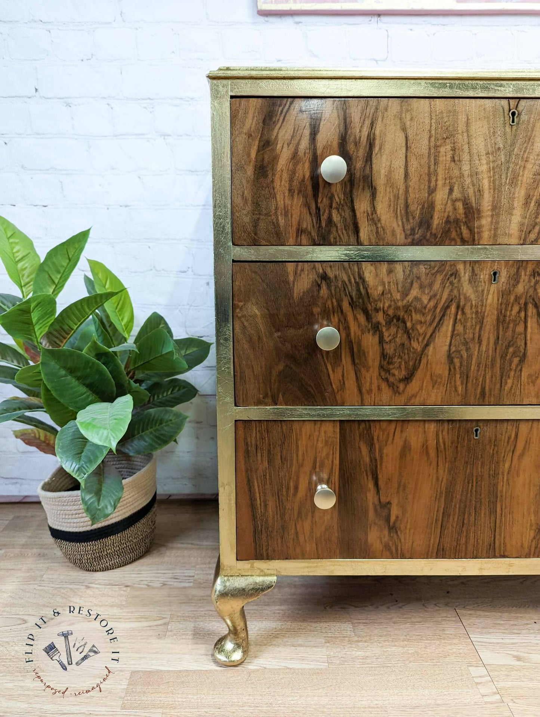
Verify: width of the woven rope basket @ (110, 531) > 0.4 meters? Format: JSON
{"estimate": false}
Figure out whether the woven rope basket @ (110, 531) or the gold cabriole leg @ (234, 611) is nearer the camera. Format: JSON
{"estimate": "gold cabriole leg"}
